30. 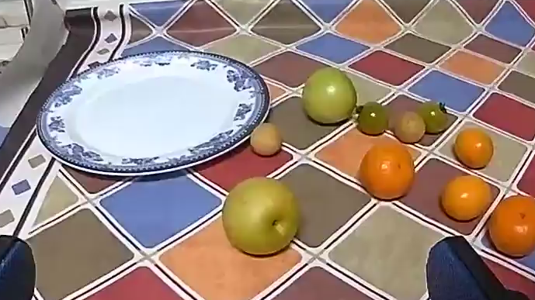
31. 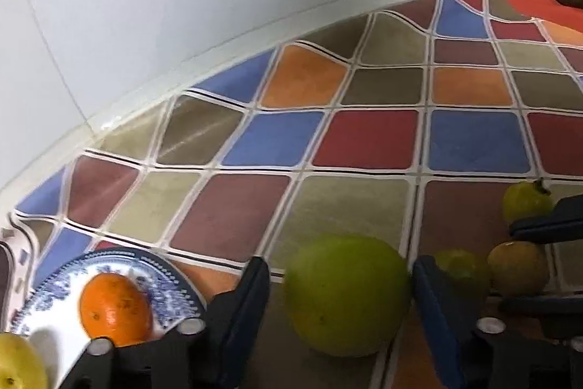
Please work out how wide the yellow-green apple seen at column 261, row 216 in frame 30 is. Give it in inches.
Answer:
about 1.9 in
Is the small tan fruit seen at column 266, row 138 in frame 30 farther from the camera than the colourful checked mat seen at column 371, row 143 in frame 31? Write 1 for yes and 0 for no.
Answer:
1
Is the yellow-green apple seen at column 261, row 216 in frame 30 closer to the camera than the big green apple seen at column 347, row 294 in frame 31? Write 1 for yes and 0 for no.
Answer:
0
